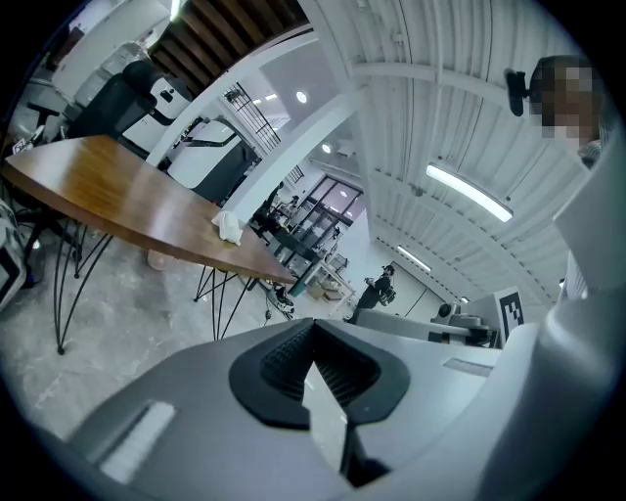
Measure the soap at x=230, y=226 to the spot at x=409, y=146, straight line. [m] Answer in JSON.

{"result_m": 2.44}

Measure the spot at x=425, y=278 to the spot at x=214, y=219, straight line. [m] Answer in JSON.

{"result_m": 5.03}

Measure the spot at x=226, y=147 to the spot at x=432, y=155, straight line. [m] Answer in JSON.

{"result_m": 2.44}

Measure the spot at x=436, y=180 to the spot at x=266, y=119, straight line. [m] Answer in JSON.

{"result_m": 7.08}

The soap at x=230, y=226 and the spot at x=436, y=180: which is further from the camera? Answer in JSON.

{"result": "spot at x=436, y=180"}

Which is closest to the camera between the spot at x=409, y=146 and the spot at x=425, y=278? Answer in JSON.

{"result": "spot at x=409, y=146"}

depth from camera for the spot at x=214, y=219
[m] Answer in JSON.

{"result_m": 0.53}

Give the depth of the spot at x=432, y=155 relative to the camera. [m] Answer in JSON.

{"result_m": 1.39}

